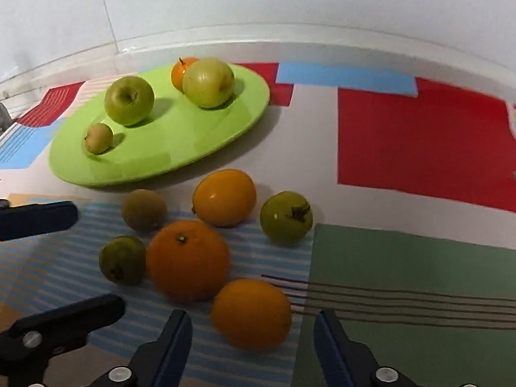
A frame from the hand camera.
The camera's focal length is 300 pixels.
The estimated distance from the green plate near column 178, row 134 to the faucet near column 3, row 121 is 15.1 inches.
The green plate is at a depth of 9.6 inches.
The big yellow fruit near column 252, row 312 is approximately 1.4 inches in width.
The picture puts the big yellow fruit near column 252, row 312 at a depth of 4.7 inches.
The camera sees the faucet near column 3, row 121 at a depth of 13.8 inches.
